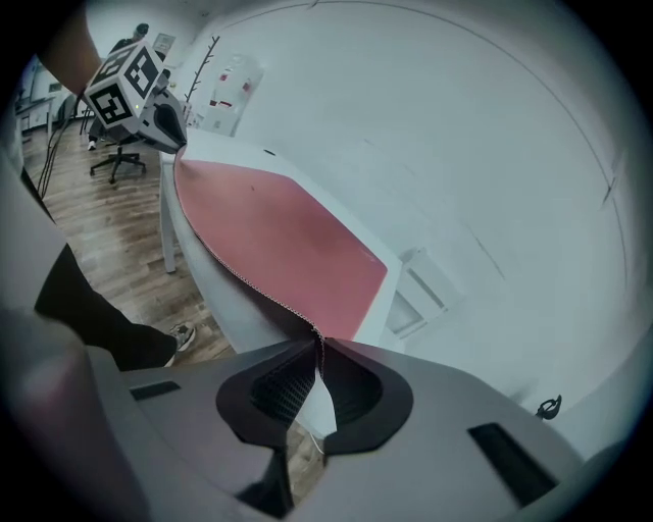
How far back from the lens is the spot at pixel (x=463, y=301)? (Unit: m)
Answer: The spot at pixel (x=463, y=301) sits about 0.626 m away.
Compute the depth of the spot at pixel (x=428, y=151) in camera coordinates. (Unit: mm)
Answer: The camera is 535 mm from the spot at pixel (x=428, y=151).
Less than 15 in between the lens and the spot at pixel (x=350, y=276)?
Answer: yes
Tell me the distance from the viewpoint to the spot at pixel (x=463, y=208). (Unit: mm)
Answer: 542 mm, roughly.
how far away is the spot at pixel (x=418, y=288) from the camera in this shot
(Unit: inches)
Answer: Looks like 27.2 in.
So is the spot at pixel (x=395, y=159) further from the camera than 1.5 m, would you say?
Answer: no
